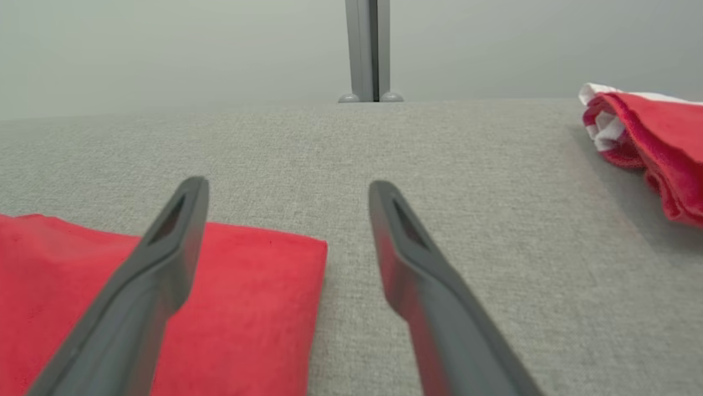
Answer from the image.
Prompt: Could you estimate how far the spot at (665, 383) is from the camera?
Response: 17.2 cm.

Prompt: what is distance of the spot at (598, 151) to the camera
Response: 29.7 cm.

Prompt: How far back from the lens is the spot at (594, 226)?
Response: 23.8 cm.

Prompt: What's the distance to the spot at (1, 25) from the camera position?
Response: 69.4 cm.

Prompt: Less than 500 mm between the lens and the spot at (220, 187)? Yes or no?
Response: Yes.

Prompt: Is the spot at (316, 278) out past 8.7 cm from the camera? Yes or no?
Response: Yes.

